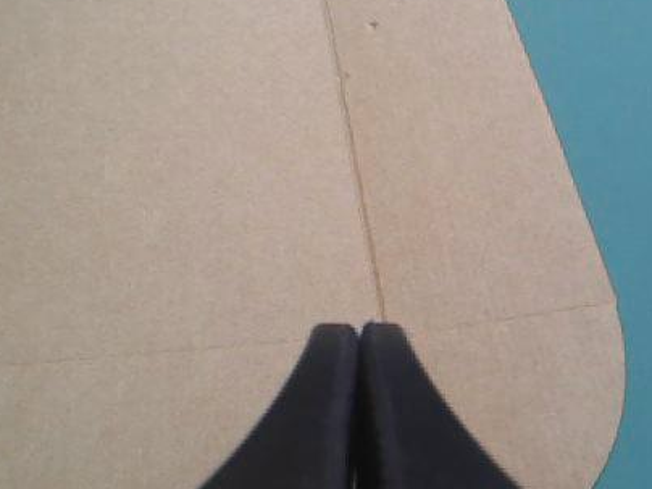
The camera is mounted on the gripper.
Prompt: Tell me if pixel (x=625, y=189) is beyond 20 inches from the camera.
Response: Nope.

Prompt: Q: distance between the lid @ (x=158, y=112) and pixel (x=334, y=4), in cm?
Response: Around 11.9 centimetres.

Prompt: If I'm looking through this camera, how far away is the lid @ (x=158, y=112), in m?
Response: Somewhere near 0.391 metres.

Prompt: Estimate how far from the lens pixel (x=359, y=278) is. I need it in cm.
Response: Roughly 35.4 centimetres from the viewpoint.

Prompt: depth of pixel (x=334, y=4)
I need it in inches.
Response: Maybe 17.1 inches.

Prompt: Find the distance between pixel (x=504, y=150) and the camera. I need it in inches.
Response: About 14.9 inches from the camera.

